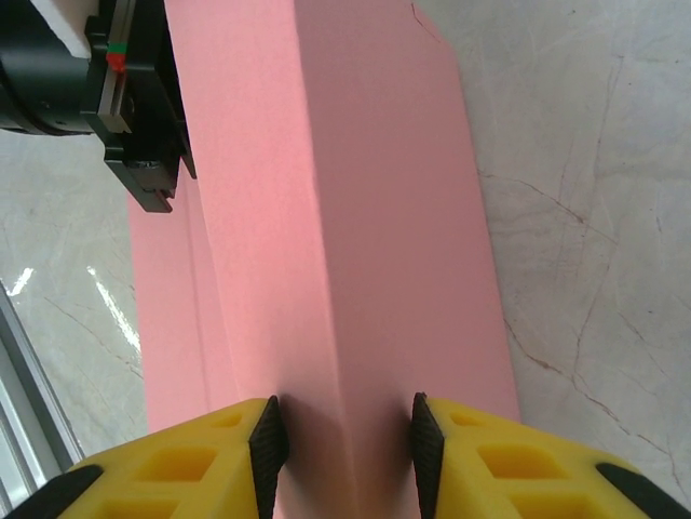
**Quick check: how far is point (435, 417) from the ridge near (324, 216)?
(a) 4 cm
(b) 1 cm
(c) 2 cm
(d) 3 cm**
(a)

**Less than 25 cm between the lens and point (464, 349)?
(a) Yes
(b) No**
(a)

**Point (522, 418) from point (167, 203), distance?
(a) 16 cm
(b) 30 cm**
(a)

**Estimate how far from the lens point (435, 417) is.
(a) 8 cm
(b) 4 cm**
(a)

**If I'm looking through this camera, how far away is point (522, 418)?
(a) 16 cm
(b) 10 cm**
(a)

